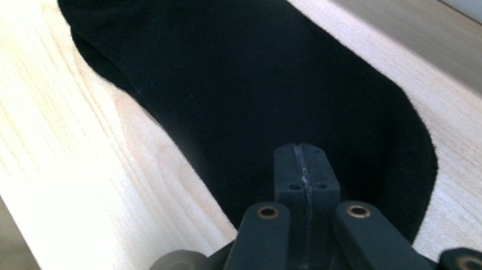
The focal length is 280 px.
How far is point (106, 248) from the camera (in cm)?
12.0
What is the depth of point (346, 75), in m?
0.11
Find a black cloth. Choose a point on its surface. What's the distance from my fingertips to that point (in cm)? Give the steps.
Where the fingertips would meet: pixel (294, 166), depth ≈ 11.2 cm
Black cloth: pixel (245, 80), depth ≈ 11.9 cm
Ahead = object depth - fingertip depth = 11.9 - 11.2 = 0.7 cm
Right of the fingertips ≈ -2.0 cm
Down from the fingertips ≈ -3.6 cm
Distance = √(ahead² + right² + down²) = √(0.7² + (-2.0)² + (-3.6)²) = 4.2 cm
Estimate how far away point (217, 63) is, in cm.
12.4
